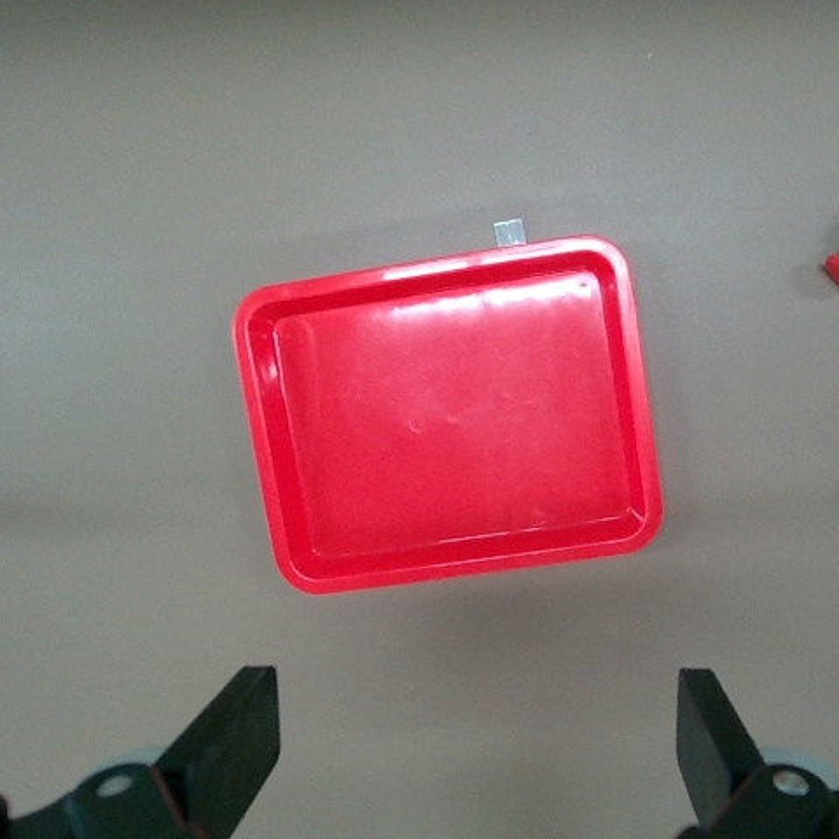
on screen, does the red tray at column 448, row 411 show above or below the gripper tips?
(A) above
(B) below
(A) above

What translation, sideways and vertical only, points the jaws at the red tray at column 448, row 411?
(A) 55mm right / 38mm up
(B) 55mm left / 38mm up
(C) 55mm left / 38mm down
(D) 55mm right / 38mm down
(B) 55mm left / 38mm up

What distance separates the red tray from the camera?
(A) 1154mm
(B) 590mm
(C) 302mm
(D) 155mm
(B) 590mm

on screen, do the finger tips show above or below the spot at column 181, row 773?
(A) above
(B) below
(A) above

